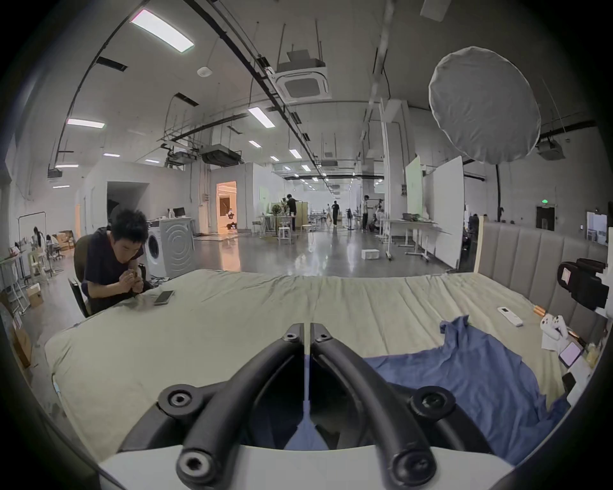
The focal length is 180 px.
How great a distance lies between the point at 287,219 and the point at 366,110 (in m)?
4.93

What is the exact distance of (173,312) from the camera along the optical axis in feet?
1.86

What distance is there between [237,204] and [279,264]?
4.93 m

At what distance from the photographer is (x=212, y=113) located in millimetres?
4454

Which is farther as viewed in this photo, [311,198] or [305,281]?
[311,198]

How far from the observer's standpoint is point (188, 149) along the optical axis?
5.39 metres

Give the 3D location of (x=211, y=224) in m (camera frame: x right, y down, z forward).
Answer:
(-4.082, -0.916, 7.065)

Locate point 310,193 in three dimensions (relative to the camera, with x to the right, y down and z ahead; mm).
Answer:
(150, -2136, 7217)

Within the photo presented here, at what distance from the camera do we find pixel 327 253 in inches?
151.32

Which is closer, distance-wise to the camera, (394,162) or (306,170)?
(394,162)

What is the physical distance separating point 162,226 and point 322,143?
7246 mm

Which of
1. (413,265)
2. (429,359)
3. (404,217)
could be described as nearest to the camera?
(429,359)

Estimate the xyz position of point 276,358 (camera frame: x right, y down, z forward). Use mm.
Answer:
(-13, 50, 70)

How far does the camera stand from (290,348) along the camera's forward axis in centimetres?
8.0

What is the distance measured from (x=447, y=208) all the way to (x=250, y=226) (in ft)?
21.24

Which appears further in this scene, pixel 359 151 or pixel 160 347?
pixel 359 151

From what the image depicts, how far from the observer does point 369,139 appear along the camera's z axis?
6045mm

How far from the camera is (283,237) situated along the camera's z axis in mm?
5224

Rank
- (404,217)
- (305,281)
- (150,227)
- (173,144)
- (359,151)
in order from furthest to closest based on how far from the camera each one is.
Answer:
(359,151) > (173,144) > (404,217) > (150,227) > (305,281)

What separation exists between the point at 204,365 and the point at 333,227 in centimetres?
660.3

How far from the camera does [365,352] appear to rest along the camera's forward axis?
0.42 m

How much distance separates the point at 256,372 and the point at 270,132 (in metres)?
7.80

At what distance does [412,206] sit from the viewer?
373.1 cm
